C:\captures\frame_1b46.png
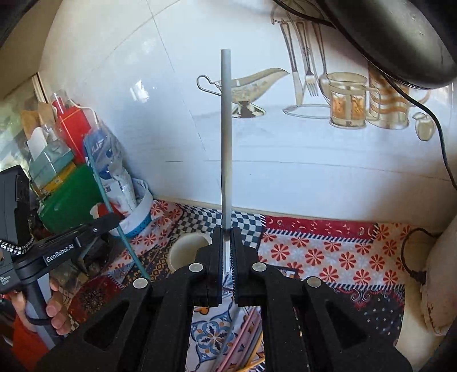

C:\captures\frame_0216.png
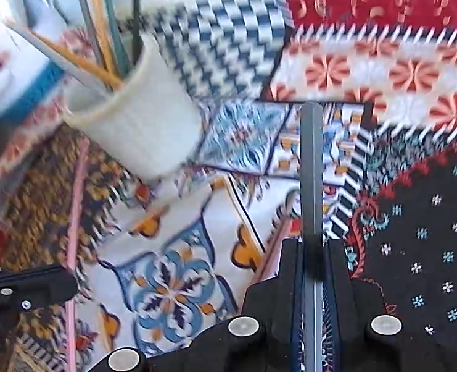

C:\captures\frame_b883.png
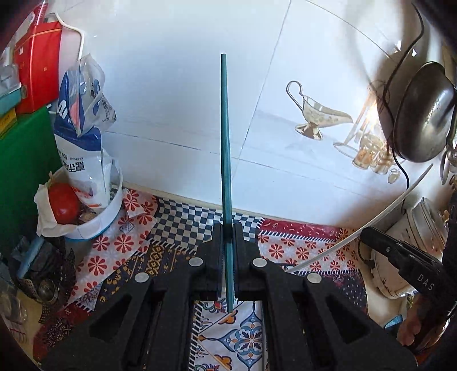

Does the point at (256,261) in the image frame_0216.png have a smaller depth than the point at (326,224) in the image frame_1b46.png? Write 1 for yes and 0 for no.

1

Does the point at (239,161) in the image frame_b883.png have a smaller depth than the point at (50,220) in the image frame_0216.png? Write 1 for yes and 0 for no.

1

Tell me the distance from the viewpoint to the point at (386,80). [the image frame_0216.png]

around 268 millimetres

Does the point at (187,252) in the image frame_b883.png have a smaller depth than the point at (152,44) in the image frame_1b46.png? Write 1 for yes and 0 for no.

0

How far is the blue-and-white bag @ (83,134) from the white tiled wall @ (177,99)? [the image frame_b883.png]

around 149 millimetres

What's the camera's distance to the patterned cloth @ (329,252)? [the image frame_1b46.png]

around 292 millimetres

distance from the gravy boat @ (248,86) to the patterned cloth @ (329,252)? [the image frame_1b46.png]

around 329 millimetres

